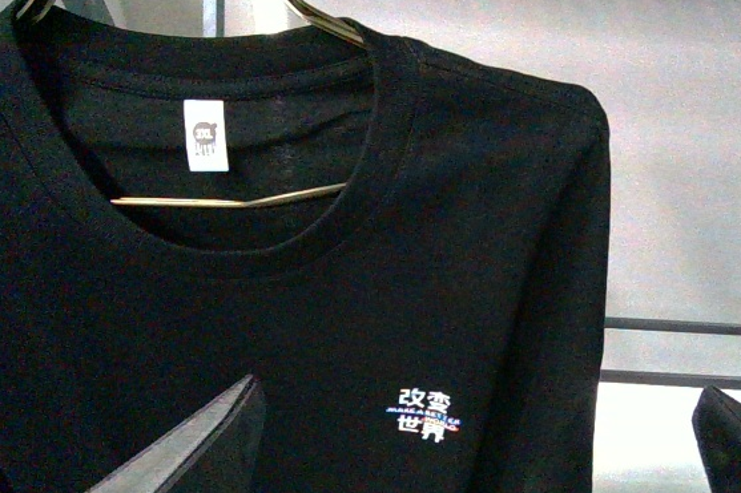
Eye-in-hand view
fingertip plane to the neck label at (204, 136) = 0.186 m
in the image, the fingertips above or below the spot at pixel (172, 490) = Above
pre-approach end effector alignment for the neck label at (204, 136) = Left 0.118 m; up 0.007 m
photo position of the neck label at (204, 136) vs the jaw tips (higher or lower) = Higher
